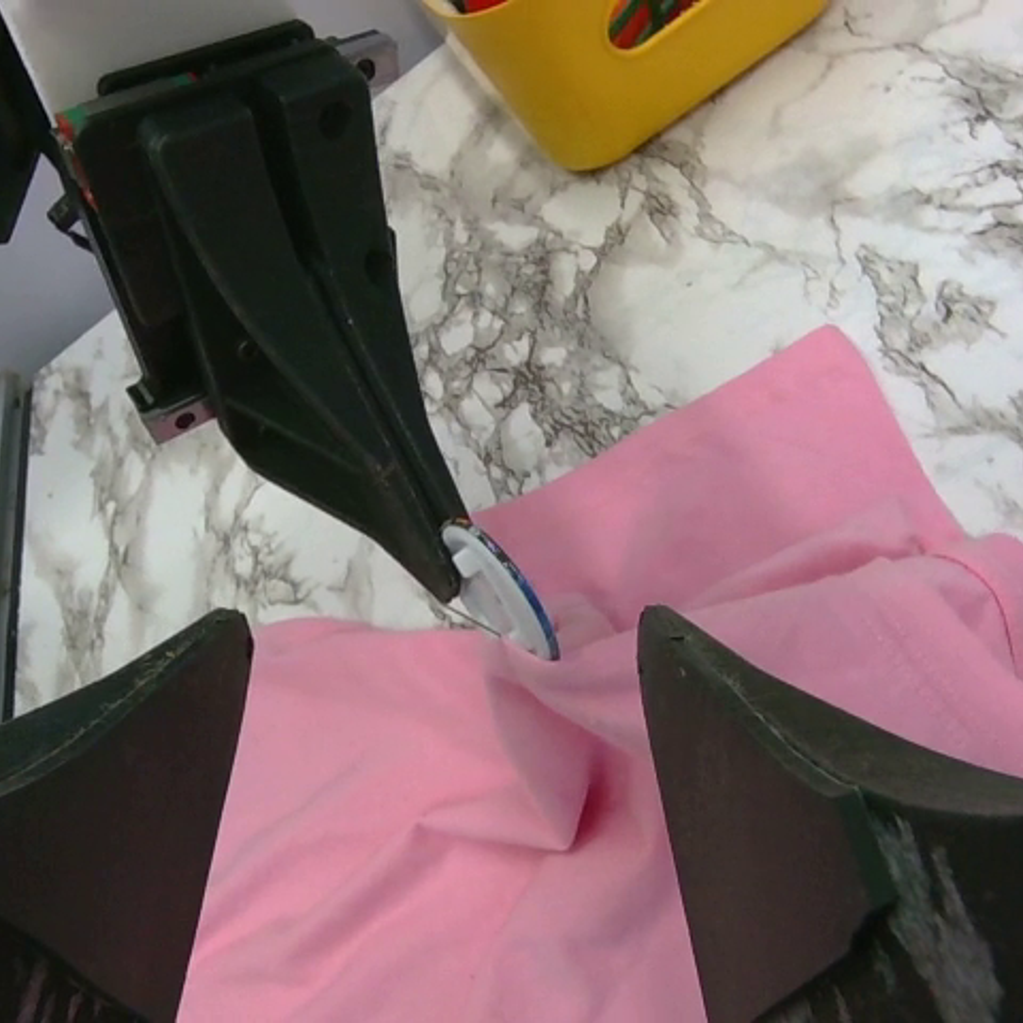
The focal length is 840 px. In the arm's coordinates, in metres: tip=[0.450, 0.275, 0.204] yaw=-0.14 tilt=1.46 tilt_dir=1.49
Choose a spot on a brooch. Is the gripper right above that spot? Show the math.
Brooch: at (506, 591)
Where the gripper would land: (558, 717)
Error right in the image ≈ -0.003 m
Error up in the image ≈ 0.024 m
Image right, in the arm's axes = (cos(yaw), sin(yaw)) = (cos(-0.14), sin(-0.14)) = (0.990, -0.140)
Image up, in the arm's axes = (-sin(yaw), cos(yaw)) = (0.140, 0.990)
Move = error right * image right + error up * image up = -0.003 * (0.990, -0.140) + 0.024 * (0.140, 0.990) = (0.000, 0.024) m
Goal = tip + move = (0.450, 0.275) + (0.000, 0.024) = (0.450, 0.299) m
Length of the move = sqrt(0.000^2 + 0.024^2) = 0.024 m
Lined up (within 0.02 m)? 0.024 >= 0.02, so no
